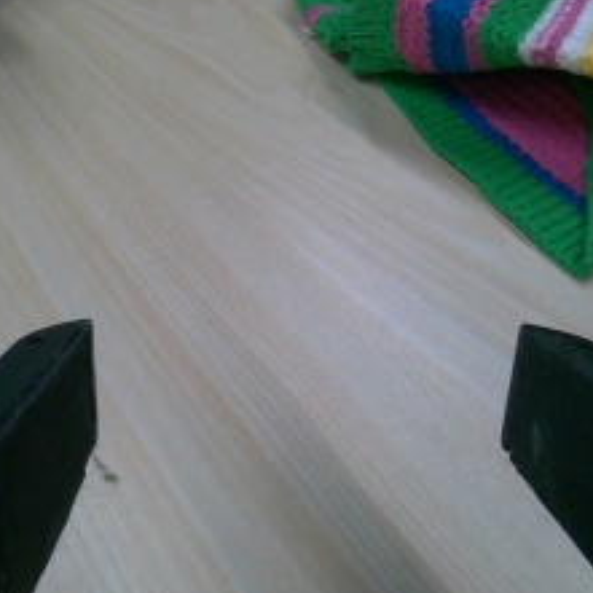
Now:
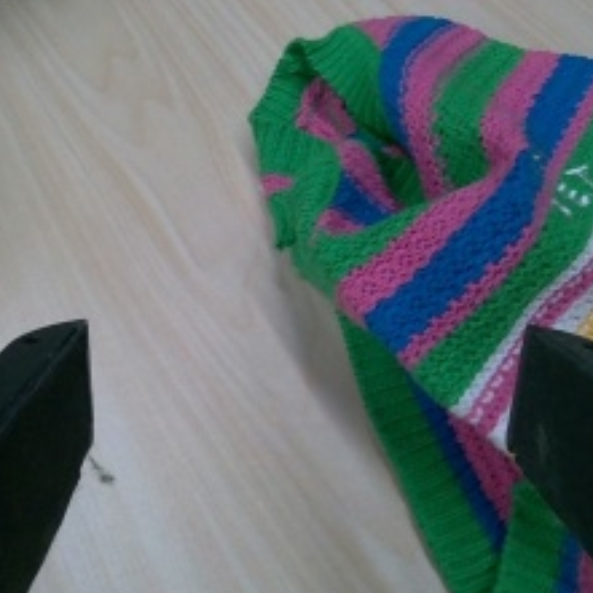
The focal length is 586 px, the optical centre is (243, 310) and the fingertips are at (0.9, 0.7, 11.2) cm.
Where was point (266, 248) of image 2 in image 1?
[317, 69]
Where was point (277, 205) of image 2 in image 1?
[323, 23]
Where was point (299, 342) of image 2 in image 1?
[361, 121]
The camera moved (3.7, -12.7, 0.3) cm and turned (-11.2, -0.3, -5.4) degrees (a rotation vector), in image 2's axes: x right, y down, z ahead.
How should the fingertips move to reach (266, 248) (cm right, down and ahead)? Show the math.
Match in image 1: (317, 69)
Lens distortion: small
With the camera's turn undone = (317, 69) rotated by (11.2, 0.3, 5.4) degrees = (359, -69)
Parallax in y = -69 - 248 = -317 px
Pixels from centre = -69 - 310 = -379 px
Depth = (focal length · move down - pixels from centre · move ahead) / parallax = (586 · (-12.7) - (-379) · 0.3) / (-317) = (-7442.2 - (-113.7)) / (-317) = -7328.5 / (-317) = 23.1 cm
Right of the camera = (x - centre x) · depth / focal length = (266 - 243) · 23.1 / 586 = 0.9 cm
Down from the camera = (y - centre y) · depth / focal length = (248 - 310) · 23.1 / 586 = -2.4 cm
From the fingertips = (right, down, depth) - fingertips = (0.9, -2.4, 23.1) - (0.9, 0.7, 11.2) = (0.0, -3.1, 11.9) cm
Between the fingers? no
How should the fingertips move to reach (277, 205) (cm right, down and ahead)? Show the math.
Match in image 1: (323, 23)
Lens distortion: small
With the camera's turn undone = (323, 23) rotated by (11.2, 0.3, 5.4) degrees = (372, -126)
Parallax in y = -126 - 205 = -331 px
Pixels from centre = -126 - 310 = -436 px
Depth = (focal length · move down - pixels from centre · move ahead) / parallax = (586 · (-12.7) - (-436) · 0.3) / (-331) = (-7442.2 - (-130.8)) / (-331) = -7311.4 / (-331) = 22.1 cm
Right of the camera = (x - centre x) · depth / focal length = (277 - 243) · 22.1 / 586 = 1.3 cm
Down from the camera = (y - centre y) · depth / focal length = (205 - 310) · 22.1 / 586 = -4.0 cm
From the fingertips = (right, down, depth) - fingertips = (1.3, -4.0, 22.1) - (0.9, 0.7, 11.2) = (0.4, -4.7, 10.9) cm
Between the fingers? no
